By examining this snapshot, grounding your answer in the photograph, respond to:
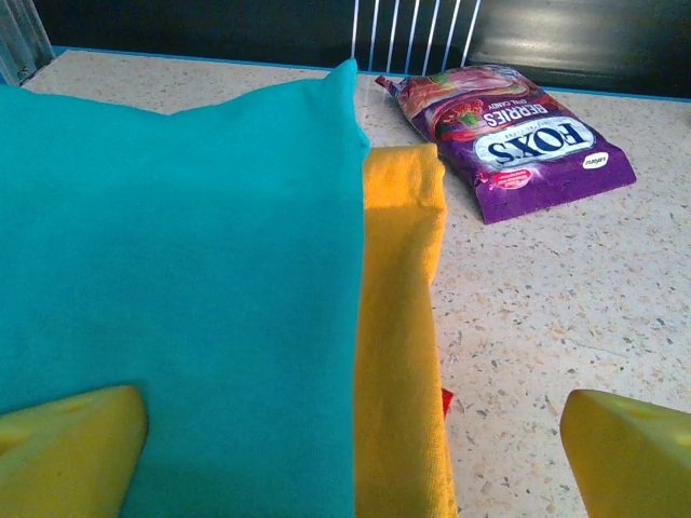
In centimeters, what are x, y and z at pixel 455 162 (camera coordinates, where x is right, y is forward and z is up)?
(7.2, 27.7, 6.3)

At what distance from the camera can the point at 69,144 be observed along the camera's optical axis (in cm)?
13.6

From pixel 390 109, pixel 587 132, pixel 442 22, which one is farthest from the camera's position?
pixel 442 22

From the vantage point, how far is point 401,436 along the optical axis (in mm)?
106

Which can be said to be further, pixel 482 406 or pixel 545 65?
pixel 545 65

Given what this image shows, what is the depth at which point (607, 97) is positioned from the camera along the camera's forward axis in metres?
0.397

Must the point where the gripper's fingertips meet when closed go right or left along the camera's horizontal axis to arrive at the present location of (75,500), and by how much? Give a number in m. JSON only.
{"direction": "left", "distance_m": 0.048}

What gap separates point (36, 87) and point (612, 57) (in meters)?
0.526

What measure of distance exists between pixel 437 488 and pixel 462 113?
0.254 metres

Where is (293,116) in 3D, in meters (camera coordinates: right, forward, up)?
(-0.017, 0.139, 0.047)

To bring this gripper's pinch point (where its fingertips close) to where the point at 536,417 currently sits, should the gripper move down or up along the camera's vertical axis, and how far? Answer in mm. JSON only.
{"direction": "down", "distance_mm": 33}

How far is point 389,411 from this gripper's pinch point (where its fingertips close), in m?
0.020

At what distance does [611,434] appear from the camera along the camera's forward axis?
0.076 metres

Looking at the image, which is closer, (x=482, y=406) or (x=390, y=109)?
(x=482, y=406)

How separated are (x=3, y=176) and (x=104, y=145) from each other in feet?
0.097

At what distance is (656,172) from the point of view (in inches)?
12.37

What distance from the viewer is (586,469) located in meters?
0.085

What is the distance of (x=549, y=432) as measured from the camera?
0.172 metres

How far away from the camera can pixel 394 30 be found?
0.399 metres

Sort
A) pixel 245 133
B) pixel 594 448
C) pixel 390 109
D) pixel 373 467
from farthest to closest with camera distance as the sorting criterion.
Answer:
pixel 390 109 > pixel 245 133 > pixel 373 467 > pixel 594 448

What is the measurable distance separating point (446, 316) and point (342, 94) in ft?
0.396

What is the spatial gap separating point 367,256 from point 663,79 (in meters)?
0.466

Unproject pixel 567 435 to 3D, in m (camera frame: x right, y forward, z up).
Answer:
(0.049, 0.091, -0.039)

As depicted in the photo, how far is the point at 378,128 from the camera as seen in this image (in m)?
0.325

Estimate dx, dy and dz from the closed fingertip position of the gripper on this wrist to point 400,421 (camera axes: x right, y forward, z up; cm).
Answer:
(1.3, 1.5, -0.8)

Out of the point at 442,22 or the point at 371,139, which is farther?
the point at 442,22

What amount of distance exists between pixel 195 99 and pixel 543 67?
1.105 ft
